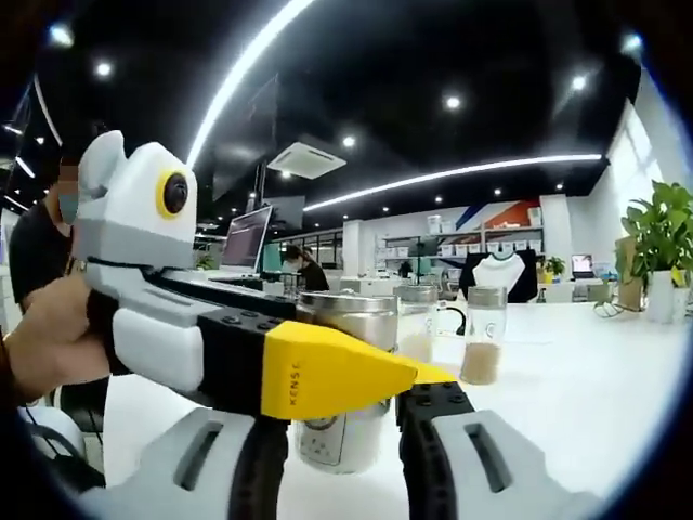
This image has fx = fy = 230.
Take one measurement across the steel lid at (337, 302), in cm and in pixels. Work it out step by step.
True size ≈ 3.8 cm
Opposite edges: (299, 302), (395, 302)
Apparent size = 395 − 299 = 96 px
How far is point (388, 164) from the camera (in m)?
3.85
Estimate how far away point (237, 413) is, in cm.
5.0
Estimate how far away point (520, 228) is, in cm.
369.8
